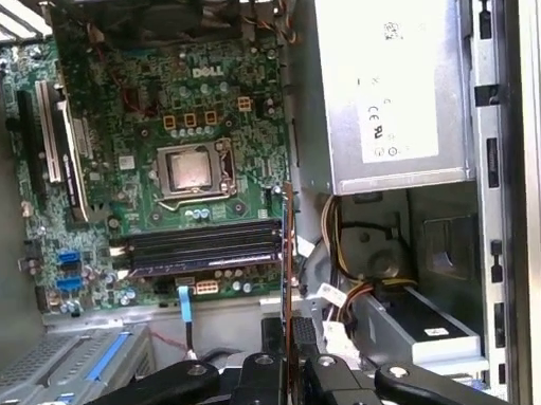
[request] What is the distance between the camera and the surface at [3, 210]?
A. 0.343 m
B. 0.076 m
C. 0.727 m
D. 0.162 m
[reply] A. 0.343 m
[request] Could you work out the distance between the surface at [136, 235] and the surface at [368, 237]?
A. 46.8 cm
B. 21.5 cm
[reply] B. 21.5 cm
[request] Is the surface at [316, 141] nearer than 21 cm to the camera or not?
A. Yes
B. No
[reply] B. No
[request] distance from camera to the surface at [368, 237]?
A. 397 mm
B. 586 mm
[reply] A. 397 mm
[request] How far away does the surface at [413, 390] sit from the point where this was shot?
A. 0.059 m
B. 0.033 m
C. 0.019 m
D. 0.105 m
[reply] D. 0.105 m
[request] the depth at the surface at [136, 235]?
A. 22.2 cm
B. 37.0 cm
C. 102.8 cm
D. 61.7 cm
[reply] B. 37.0 cm
